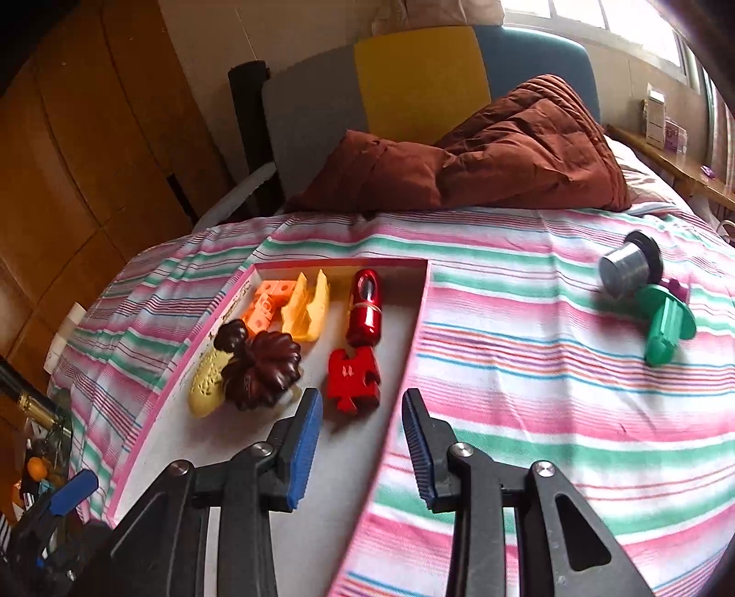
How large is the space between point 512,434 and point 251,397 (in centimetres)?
16.4

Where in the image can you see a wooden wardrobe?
(83, 138)

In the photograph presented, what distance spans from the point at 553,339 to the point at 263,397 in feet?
0.684

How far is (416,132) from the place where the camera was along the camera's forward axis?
2.286 ft

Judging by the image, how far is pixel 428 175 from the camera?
304mm

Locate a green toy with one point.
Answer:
(669, 322)

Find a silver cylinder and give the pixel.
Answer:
(627,269)

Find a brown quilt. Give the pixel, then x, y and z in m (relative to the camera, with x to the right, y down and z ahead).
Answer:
[496,152], at (0.166, -0.207, 0.272)

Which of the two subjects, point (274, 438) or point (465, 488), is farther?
point (274, 438)

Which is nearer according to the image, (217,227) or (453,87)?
(217,227)

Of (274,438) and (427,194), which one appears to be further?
(427,194)

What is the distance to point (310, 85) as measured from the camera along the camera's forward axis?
681 millimetres

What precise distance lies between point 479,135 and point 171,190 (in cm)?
121.3

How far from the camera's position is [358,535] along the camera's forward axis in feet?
0.333

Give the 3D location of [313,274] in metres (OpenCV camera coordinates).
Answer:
(-0.043, -0.042, 0.249)

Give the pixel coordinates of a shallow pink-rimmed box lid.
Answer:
[411, 329]

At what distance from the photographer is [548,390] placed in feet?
0.508

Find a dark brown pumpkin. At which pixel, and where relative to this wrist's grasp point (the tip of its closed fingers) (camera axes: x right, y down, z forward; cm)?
(264, 365), offset (-6.3, -0.8, 4.4)

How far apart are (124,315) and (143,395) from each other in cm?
27.3

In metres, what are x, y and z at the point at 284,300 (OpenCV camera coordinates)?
(-0.070, -0.019, 0.252)

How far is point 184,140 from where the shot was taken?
93.7 centimetres

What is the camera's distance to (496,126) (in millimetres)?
345

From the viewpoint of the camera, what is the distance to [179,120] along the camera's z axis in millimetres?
874
